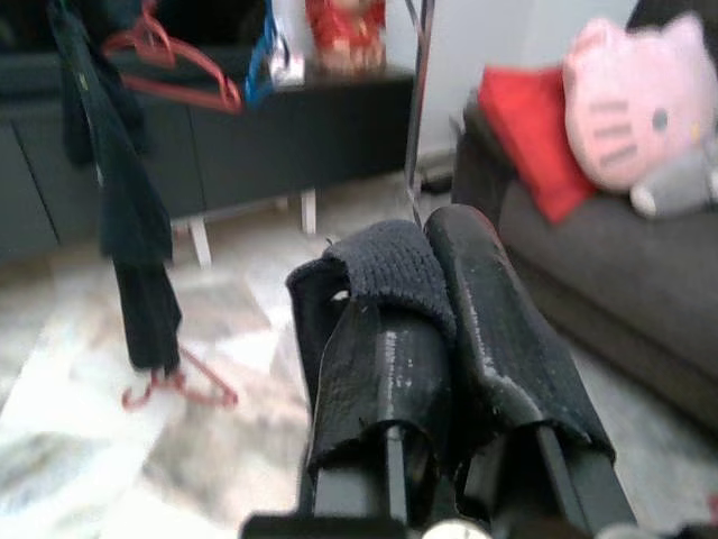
The pink plush at (634, 112) lies at roughly 35.5in from the camera.
Seen from the camera, the point at (242, 355) lies at a depth of 45.2in.
From the viewpoint of this photo, the point at (362, 30) is 58.4in away.
In this photo, of the point at (683, 265) and the point at (443, 343), the more distant one is the point at (683, 265).
From where the picture was taken, the point at (398, 272) is about 2.6in away.
The distance from the camera to the point at (366, 18) comes out to 58.8in.
The point at (130, 492) is at a depth of 33.2in.
The straight-line distance between the point at (242, 355) and the point at (398, 272) is 45.1in.
